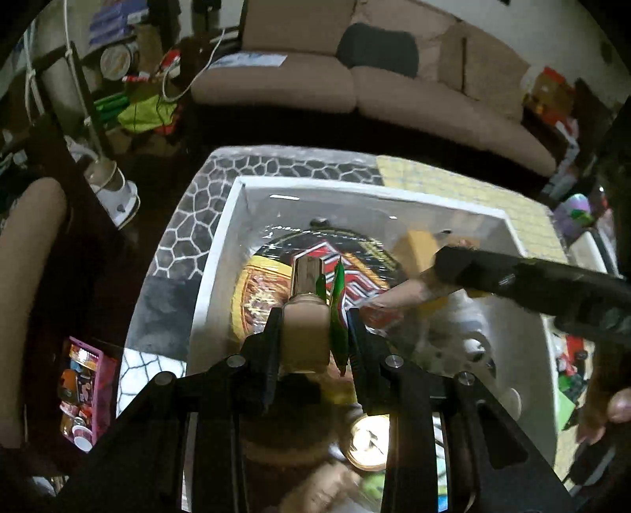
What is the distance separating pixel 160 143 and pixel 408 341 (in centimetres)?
126.5

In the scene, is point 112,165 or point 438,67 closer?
point 112,165

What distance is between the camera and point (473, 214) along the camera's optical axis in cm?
22.7

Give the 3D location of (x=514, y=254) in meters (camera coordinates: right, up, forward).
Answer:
(0.231, 0.000, 0.210)

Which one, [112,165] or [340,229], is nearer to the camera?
[340,229]

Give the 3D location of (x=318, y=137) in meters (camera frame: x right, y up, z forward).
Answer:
(0.018, 0.447, 0.854)

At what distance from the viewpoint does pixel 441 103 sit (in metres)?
0.75

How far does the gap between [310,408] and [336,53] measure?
1.37 metres

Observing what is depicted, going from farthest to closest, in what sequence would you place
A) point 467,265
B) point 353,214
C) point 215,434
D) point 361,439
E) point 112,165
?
1. point 112,165
2. point 353,214
3. point 361,439
4. point 467,265
5. point 215,434

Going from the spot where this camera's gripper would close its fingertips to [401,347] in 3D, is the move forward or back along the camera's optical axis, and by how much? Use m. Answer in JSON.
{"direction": "forward", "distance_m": 0.058}

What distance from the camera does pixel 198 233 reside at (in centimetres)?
29.0

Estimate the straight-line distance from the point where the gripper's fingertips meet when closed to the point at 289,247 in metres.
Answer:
0.11

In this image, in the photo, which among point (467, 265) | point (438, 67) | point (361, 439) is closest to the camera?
point (467, 265)

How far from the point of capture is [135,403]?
0.05 metres

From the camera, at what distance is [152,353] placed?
203mm

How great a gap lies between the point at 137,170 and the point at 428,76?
1587 mm

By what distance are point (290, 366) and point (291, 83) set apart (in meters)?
0.87

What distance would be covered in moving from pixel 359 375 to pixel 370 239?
0.18 meters

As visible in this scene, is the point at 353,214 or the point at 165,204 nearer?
the point at 353,214

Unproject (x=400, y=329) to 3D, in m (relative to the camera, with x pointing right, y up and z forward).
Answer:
(0.076, -0.066, 0.197)

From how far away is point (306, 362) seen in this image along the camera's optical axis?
3.86 inches

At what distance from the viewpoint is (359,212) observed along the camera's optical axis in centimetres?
23.1

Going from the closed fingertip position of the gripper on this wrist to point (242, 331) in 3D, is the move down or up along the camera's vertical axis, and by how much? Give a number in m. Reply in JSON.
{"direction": "down", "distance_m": 0.026}

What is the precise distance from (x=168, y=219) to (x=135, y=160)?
557 mm

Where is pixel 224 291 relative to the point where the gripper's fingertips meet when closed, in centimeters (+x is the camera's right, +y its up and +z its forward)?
(-6.7, 0.6, 4.4)

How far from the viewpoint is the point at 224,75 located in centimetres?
66.4

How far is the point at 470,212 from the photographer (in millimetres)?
225
